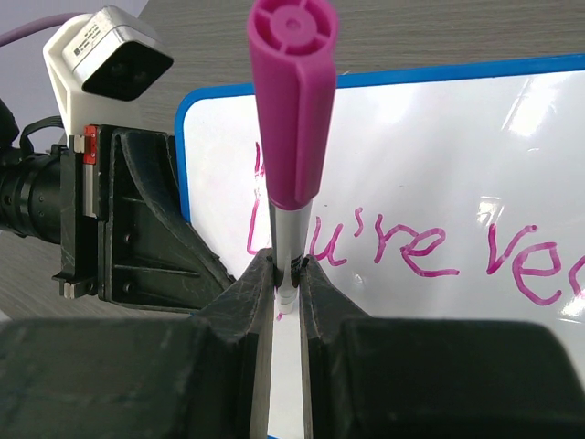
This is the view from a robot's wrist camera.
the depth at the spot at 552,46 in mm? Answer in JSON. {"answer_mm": 286}
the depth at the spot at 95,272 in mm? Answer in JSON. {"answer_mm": 200}
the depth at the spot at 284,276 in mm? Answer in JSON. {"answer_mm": 127}
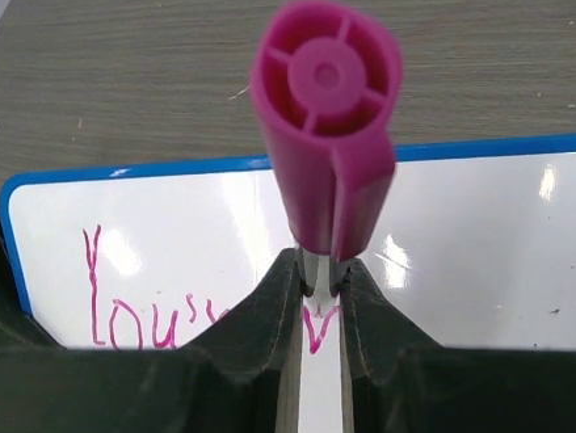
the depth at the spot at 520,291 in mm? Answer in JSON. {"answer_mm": 176}
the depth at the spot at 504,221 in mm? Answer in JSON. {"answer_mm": 174}
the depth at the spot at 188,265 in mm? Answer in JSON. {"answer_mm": 233}
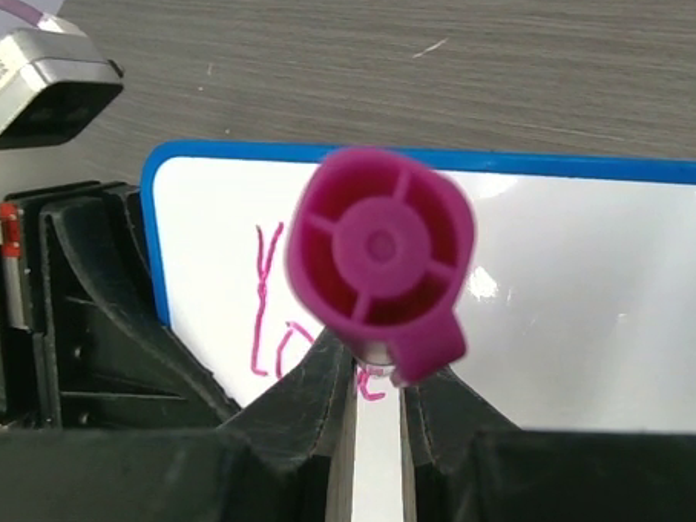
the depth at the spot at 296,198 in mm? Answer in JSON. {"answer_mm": 208}
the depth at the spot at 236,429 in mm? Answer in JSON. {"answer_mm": 82}
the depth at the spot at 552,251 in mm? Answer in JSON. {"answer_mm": 169}
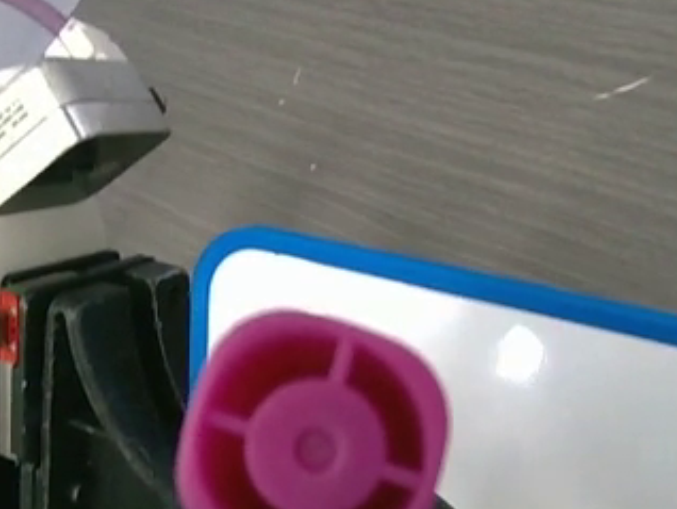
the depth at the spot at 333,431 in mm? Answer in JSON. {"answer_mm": 63}
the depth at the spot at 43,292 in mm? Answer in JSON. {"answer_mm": 221}
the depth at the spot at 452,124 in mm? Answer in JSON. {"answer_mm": 417}
